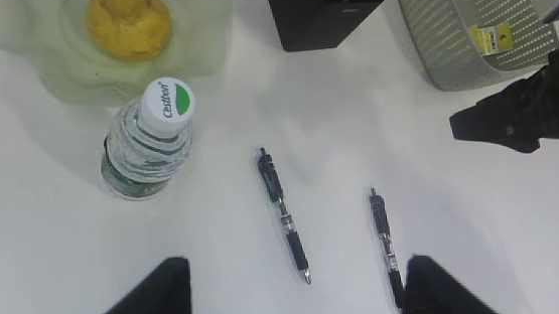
Question: Which way in the onboard image, up or down, gets the tool pointing at the yellow pear near column 129, row 22? Answer in a sentence.
Answer: Go up.

Question: The bottle near column 146, row 145 is how far from the camera? Tell me briefly.
Answer: Estimated at 33.5cm.

Question: the move, not forward, that aims the claw at the black pen holder near column 312, row 22? Answer in a sentence.
Answer: Move the gripper 1.8cm right and 2.3cm up.

Question: How far must the arm move sideways so the gripper is aligned with the yellow pear near column 129, row 22? Reply in plain English.
Answer: 14.6cm left to line up with the yellow pear near column 129, row 22.

Question: I need to center on the bottle near column 146, row 145. Shift left or right? Tell me briefly.
Answer: Left.

Question: How far does the hand need to go straight ahead to be even with the black pen holder near column 312, row 22? Tell me briefly.
Answer: Around 42.9cm to go.

